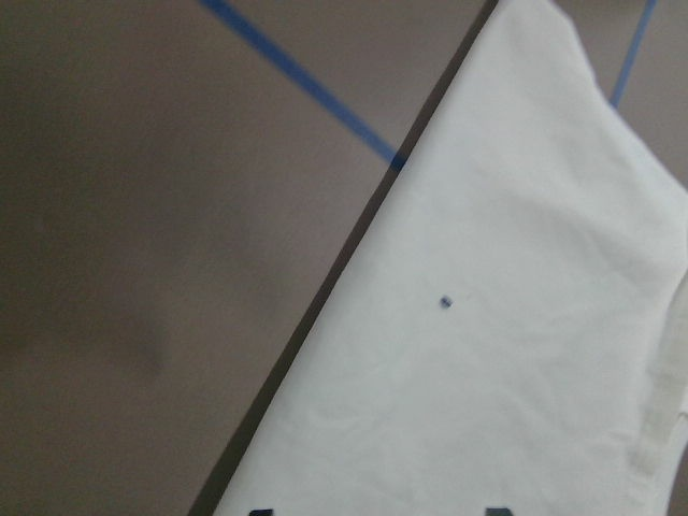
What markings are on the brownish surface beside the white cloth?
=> Straight blue lines
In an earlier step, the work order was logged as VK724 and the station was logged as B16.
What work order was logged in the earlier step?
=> The work order was logged as VK724.
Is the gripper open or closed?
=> The gripper looks open, with its two dark tips apart at the bottom edge.
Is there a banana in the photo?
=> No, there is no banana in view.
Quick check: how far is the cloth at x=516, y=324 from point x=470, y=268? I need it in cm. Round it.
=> 5 cm.
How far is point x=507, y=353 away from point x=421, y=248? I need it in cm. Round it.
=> 9 cm.
